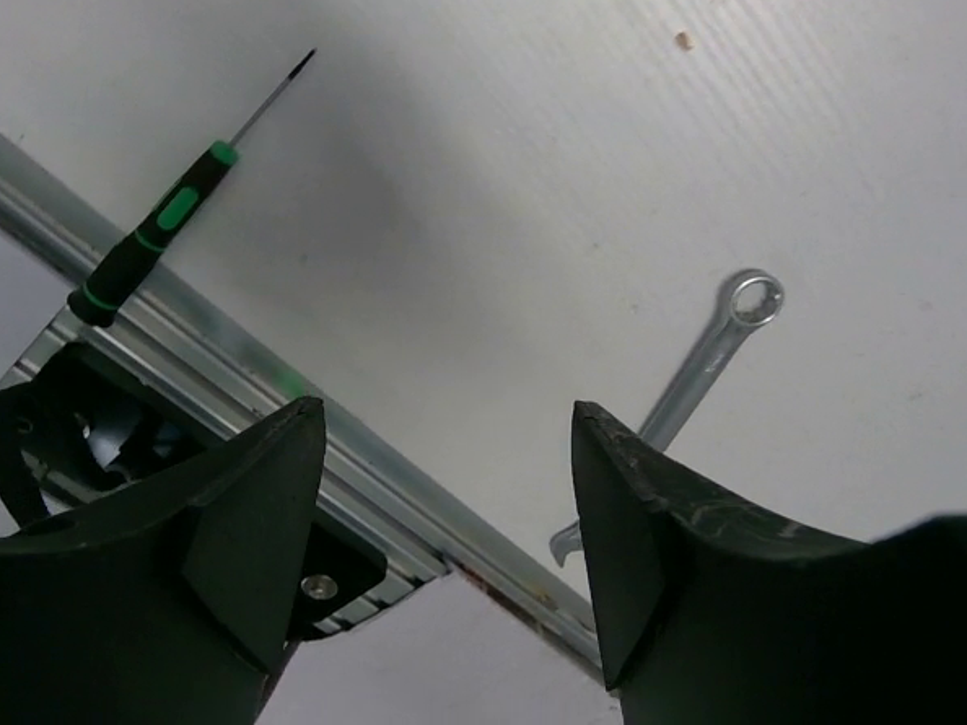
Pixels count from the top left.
The wrench at 752,294 lies to the gripper's right.
In the left-right direction, the screwdriver at 95,302 is displaced from the claw by 14.9 cm left.
Counting only the direction the gripper points, the wrench at 752,294 is ahead of the jaw tips by 10.5 cm.
The approach depth from the fingertips to the screwdriver at 95,302 is about 9.5 cm.
